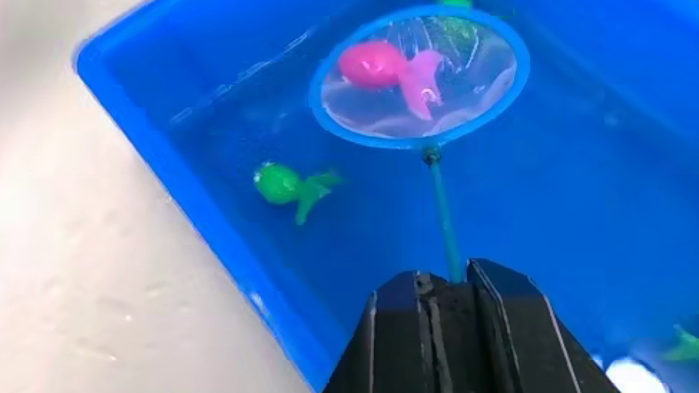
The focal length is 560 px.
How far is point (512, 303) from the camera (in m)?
0.07
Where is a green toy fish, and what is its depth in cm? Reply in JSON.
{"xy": [280, 184], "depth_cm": 24.9}
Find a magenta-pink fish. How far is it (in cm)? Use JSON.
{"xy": [374, 65], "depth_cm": 20.5}
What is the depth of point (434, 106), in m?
0.18
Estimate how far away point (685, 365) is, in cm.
20.1
